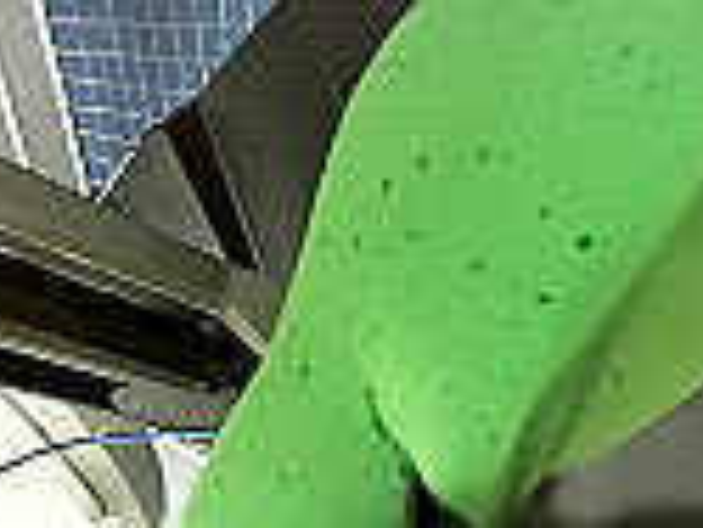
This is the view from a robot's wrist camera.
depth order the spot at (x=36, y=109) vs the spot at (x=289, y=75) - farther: spot at (x=36, y=109)
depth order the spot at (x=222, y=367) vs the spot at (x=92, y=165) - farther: spot at (x=92, y=165)
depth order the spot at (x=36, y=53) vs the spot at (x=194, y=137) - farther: spot at (x=36, y=53)
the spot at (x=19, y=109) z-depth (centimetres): 96.9
